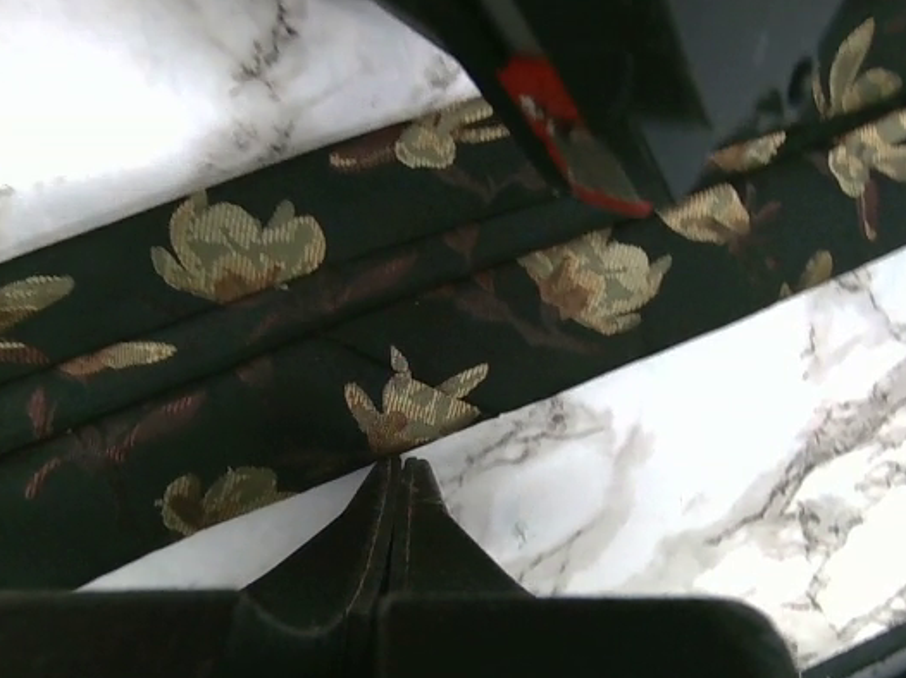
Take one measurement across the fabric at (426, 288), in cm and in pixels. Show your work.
Physical size ≈ 6.3 cm
Endpoints: (369, 134), (476, 421)
Size in pixels = √((476 - 369)² + (421 - 134)²) = 306 px
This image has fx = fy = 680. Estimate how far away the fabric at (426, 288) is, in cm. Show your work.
Distance = focal length × physical size / size in pixels = 680 × 6.3 / 306 = 14.0 cm
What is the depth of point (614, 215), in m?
0.145
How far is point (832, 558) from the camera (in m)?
0.203
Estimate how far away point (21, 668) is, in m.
0.032
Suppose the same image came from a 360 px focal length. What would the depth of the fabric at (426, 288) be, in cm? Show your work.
Distance = focal length × physical size / size in pixels = 360 × 6.3 / 306 = 7.4 cm
